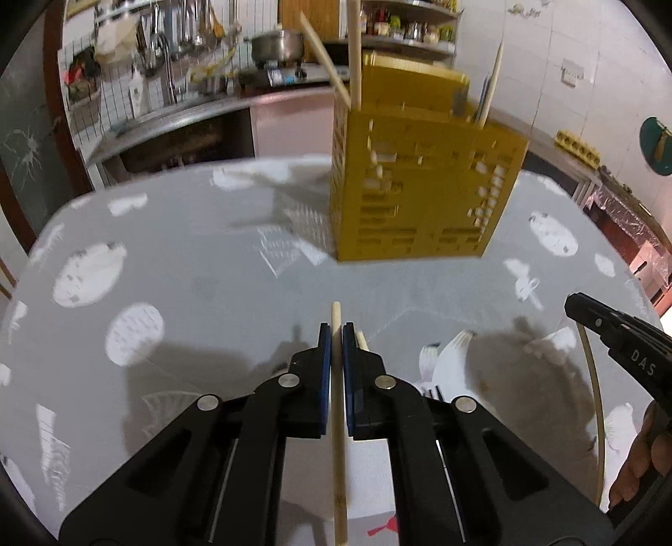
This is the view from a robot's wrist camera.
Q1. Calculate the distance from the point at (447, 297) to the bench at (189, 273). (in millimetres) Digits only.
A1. 219

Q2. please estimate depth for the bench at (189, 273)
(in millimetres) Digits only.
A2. 200

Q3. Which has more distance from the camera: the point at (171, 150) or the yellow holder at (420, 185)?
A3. point at (171, 150)

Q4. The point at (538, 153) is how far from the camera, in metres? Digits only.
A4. 0.802

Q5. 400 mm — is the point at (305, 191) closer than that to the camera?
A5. yes

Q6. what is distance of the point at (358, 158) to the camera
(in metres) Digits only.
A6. 0.156

